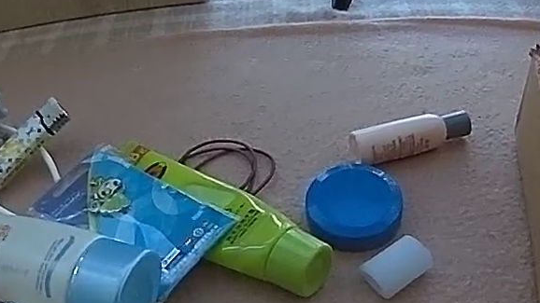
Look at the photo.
**Please tell me the depth of the green tube as seen from the camera. Answer in mm. Leave out the unit.**
264

**Can I get the width of the blue round lid at x=351, y=201? Answer in mm. Leave out the unit.**
49

